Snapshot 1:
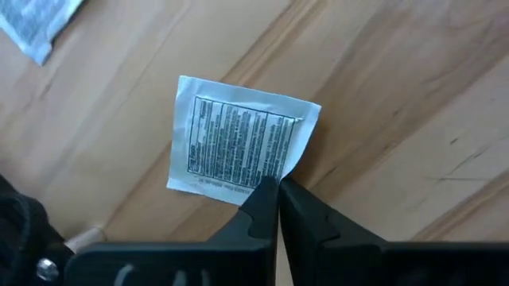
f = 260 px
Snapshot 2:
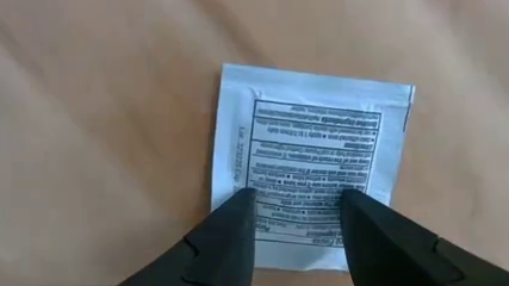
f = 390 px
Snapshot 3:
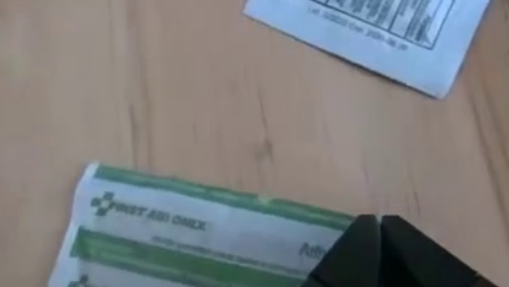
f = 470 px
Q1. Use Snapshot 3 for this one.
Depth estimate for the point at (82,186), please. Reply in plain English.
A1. The camera is 135 mm from the point at (82,186).

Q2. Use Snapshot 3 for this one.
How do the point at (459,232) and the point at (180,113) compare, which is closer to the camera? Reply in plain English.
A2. The point at (459,232), it seems.

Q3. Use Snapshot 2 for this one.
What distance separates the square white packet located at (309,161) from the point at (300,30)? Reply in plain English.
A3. It comes to 35 mm.

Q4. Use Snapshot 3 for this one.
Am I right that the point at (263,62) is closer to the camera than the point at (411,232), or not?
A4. No

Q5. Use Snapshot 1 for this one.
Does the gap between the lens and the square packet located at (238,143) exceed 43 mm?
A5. Yes

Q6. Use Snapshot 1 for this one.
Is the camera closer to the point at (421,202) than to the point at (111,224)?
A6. Yes

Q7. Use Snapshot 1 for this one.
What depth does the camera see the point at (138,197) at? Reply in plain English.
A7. I'd estimate 105 mm.

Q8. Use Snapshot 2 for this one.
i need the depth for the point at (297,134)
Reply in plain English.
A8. Approximately 103 mm.

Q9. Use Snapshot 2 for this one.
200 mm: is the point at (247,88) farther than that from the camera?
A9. No

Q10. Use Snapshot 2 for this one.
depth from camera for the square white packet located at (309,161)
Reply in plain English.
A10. 106 mm or so.

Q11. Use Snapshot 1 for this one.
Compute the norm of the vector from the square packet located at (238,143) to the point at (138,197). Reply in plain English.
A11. Estimated: 51 mm.

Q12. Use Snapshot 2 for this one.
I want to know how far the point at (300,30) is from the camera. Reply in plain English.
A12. 96 mm.

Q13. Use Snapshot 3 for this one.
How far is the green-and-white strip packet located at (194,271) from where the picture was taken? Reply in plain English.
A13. Looks like 124 mm.

